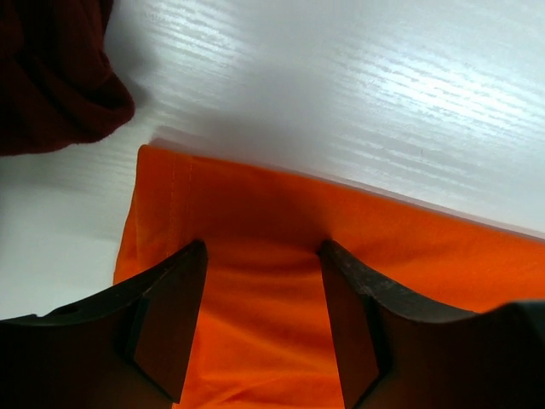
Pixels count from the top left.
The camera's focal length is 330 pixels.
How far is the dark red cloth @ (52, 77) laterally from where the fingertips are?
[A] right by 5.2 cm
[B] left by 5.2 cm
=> [B] left by 5.2 cm
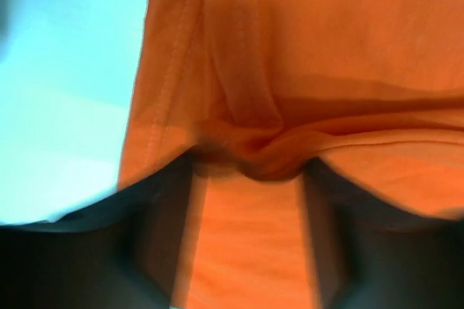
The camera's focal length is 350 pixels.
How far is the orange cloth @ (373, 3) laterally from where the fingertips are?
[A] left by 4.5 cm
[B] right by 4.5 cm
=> [B] right by 4.5 cm
